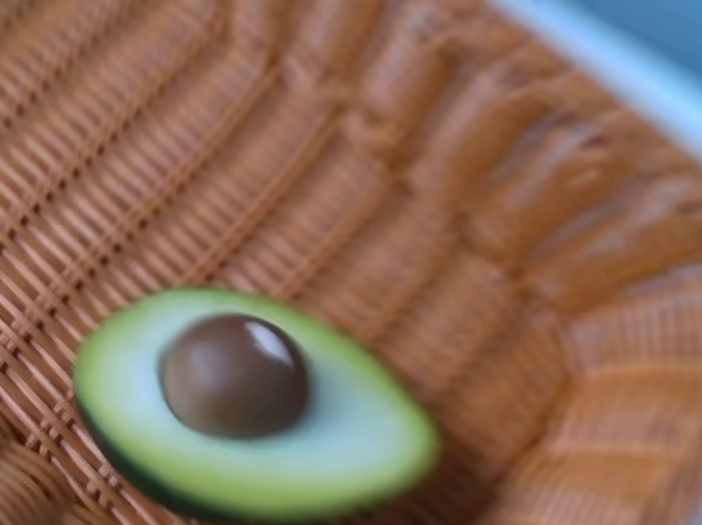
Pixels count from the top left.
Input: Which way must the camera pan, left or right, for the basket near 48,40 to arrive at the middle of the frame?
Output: Left.
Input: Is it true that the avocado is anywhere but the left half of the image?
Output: No.
